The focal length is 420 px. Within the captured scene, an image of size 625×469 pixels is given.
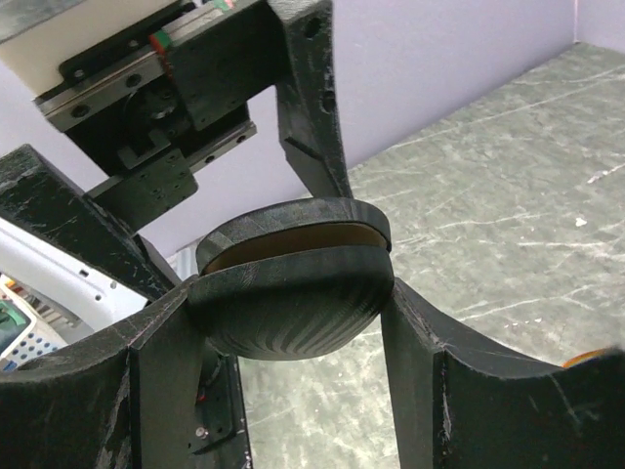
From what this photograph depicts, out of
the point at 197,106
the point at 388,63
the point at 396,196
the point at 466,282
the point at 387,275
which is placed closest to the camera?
the point at 387,275

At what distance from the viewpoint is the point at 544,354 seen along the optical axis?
0.39 meters

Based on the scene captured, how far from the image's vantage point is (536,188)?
0.53 meters

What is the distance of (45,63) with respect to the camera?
12.7 centimetres

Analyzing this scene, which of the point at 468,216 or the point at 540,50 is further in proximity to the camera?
the point at 540,50

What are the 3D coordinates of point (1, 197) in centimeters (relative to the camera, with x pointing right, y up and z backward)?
(-9.1, 1.1, -12.3)

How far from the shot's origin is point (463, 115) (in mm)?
700

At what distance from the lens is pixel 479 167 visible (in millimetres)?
596

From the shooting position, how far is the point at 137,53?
14.1 cm

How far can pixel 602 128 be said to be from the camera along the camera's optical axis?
1.804 ft

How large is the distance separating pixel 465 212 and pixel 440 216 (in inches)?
1.23

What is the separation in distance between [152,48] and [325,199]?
0.08 metres

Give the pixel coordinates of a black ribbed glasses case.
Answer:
(292, 298)

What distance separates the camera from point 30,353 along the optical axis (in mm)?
649

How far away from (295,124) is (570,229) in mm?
408

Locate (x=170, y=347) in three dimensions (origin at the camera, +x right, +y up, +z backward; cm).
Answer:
(-3.4, -2.7, -10.1)

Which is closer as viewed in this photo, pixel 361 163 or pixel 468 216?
pixel 468 216

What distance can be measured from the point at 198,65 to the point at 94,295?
1.093 feet
